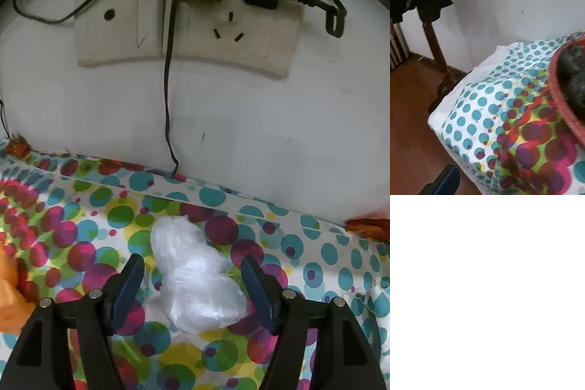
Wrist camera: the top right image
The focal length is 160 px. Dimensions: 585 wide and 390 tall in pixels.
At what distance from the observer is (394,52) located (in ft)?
6.832

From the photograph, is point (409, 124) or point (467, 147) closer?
point (467, 147)

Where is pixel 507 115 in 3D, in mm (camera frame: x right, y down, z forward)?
(43, 39, 362)

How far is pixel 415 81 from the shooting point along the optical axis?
5.482 feet

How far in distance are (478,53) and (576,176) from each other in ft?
3.155

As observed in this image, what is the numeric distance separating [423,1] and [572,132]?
0.792 meters

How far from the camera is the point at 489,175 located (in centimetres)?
29.9

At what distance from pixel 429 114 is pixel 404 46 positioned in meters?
2.178

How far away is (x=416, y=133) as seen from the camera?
1.126 meters

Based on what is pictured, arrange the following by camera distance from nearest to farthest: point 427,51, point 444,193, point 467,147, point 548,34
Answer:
point 444,193 → point 467,147 → point 548,34 → point 427,51

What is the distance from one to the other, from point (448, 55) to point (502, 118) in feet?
3.676

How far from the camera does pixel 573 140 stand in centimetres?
15.4

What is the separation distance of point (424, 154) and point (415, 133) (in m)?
0.233

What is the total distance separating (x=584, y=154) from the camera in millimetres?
139

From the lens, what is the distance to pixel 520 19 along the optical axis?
24.76 inches

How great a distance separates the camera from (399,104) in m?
1.470

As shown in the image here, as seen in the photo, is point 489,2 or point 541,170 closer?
point 541,170

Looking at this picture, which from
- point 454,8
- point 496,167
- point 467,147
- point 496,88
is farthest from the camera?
point 454,8

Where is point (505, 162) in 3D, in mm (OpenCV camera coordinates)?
(19, 79, 186)

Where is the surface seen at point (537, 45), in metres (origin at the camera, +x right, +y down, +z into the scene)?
(0.178, -0.197, 0.570)

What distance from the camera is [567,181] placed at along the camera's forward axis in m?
0.124

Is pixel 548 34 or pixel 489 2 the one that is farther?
pixel 489 2

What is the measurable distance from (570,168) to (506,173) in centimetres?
9.0
